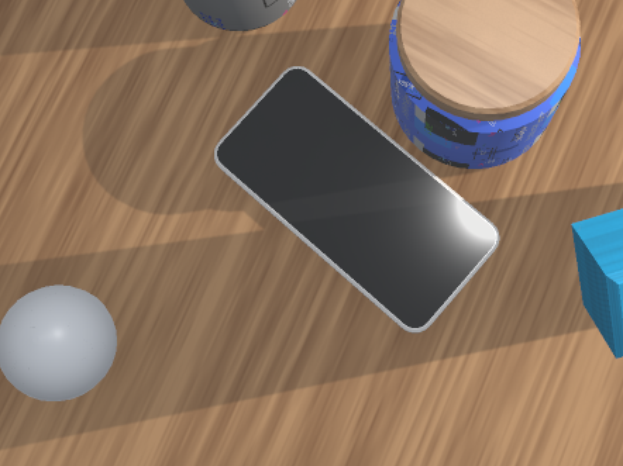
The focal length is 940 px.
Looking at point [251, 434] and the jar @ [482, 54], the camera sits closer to the jar @ [482, 54].
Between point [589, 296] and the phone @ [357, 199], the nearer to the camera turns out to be point [589, 296].
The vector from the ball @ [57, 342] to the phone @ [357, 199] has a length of 16.4 cm.
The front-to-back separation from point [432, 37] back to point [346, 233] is 8.1 cm.
